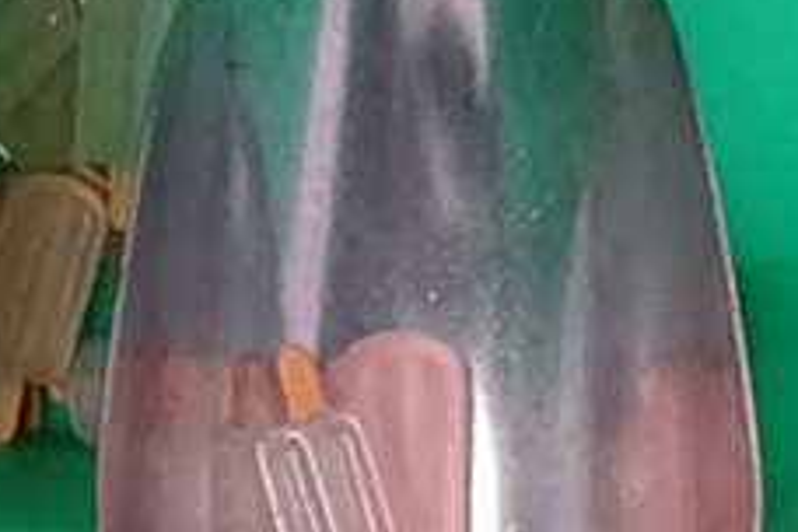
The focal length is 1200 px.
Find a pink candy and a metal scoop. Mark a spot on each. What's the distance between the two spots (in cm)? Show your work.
Pink candy: at (421, 432), depth ≈ 10.6 cm
Metal scoop: at (432, 327), depth ≈ 11.0 cm
Offset across the image ≈ 0.9 cm
Depth offset = 11.0 - 10.6 = 0.4 cm
Distance = √(offset across the image² + depth offset²) = √(0.9² + 0.4²) = 1.0 cm
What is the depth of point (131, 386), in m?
0.103
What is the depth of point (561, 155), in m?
0.118
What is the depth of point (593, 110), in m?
0.120
